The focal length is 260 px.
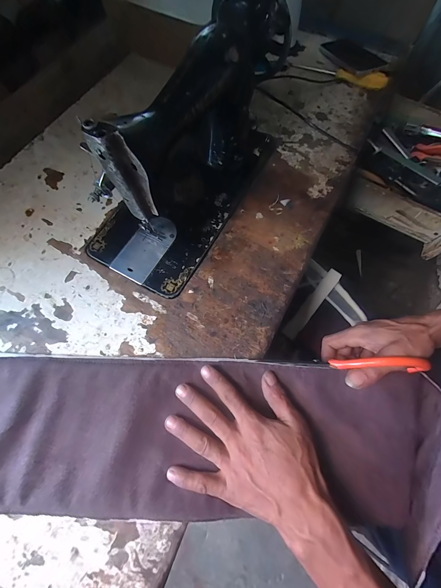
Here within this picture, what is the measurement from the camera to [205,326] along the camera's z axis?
1.231 ft

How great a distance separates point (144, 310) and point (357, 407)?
30.5cm

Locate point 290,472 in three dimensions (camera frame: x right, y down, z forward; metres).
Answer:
(0.071, 0.175, 0.273)

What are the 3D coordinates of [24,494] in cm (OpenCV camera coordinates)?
(-21.2, 21.5, 32.1)

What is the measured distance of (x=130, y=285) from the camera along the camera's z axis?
0.401 m

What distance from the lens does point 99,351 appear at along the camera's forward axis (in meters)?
0.374

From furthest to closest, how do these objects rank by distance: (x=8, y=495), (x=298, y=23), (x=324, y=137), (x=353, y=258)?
(x=353, y=258)
(x=298, y=23)
(x=324, y=137)
(x=8, y=495)

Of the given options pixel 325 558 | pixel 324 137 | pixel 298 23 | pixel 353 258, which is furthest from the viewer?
pixel 353 258

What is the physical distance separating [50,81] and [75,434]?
705 millimetres

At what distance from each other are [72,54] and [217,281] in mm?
628

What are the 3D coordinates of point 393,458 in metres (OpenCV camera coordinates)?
(0.195, 0.180, 0.295)

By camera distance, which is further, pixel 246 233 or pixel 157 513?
pixel 246 233

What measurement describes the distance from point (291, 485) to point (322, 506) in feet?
0.104

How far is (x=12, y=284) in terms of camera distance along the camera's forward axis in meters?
0.414

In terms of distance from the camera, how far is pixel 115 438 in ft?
1.078

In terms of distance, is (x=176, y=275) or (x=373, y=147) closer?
(x=176, y=275)

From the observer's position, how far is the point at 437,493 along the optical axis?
265mm

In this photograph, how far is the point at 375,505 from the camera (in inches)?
11.30

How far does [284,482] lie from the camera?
0.893 ft

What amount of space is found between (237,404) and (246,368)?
0.045 meters

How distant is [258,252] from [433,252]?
0.450 m

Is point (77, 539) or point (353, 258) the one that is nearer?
point (77, 539)

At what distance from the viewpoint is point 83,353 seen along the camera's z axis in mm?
374
